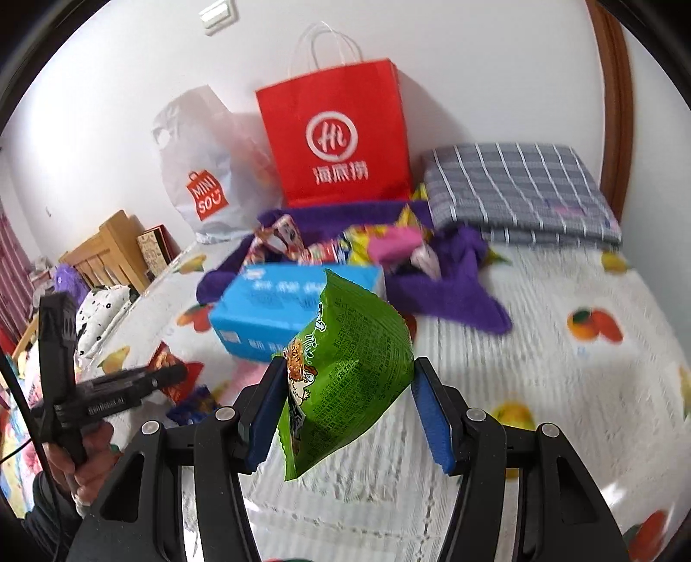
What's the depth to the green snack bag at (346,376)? about 89 millimetres
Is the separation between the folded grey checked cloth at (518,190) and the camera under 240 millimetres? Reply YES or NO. NO
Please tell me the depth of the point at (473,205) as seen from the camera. about 320 millimetres
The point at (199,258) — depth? about 468 millimetres
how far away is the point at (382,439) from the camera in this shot about 173 millimetres
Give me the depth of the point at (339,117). about 346 millimetres
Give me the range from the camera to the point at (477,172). about 389 millimetres
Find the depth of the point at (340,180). about 423 millimetres
